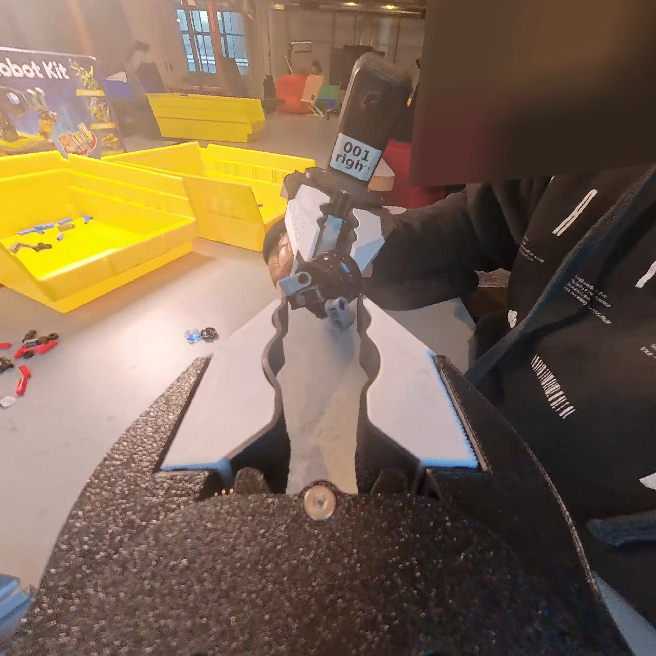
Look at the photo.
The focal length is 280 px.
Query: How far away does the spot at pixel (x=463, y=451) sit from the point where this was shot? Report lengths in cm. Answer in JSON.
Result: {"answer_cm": 6.5}
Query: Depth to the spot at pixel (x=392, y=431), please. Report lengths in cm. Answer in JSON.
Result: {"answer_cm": 7.0}
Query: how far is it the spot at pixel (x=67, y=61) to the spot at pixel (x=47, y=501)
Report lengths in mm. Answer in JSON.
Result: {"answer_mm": 651}
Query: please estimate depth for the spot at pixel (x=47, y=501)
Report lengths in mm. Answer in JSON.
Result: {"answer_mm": 175}
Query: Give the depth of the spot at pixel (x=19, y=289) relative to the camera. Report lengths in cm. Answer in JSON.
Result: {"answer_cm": 31.9}
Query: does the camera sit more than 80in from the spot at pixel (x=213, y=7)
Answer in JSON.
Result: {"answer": true}
